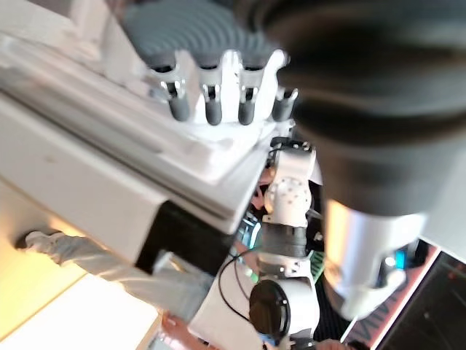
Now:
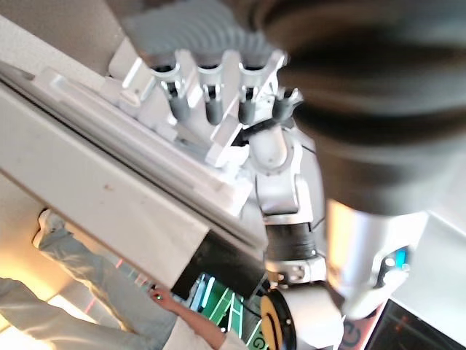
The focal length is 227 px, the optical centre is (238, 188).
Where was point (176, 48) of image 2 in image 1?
on the gripper
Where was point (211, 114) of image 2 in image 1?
on the gripper
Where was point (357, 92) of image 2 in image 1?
on the gripper
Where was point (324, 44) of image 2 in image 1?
on the gripper
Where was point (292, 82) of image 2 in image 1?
on the gripper
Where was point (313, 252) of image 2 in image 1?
hidden
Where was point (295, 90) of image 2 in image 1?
on the gripper
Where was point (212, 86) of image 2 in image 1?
on the gripper
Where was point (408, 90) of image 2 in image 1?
on the gripper
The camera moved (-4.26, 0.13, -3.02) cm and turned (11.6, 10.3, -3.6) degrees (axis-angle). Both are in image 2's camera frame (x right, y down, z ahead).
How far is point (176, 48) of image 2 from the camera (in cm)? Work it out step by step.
Match in image 1: it moves with the camera, so can't triangulate
Estimated depth ≈ 8.2 cm
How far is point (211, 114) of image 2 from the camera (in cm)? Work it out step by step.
Match in image 1: it moves with the camera, so can't triangulate
Estimated depth ≈ 17.1 cm
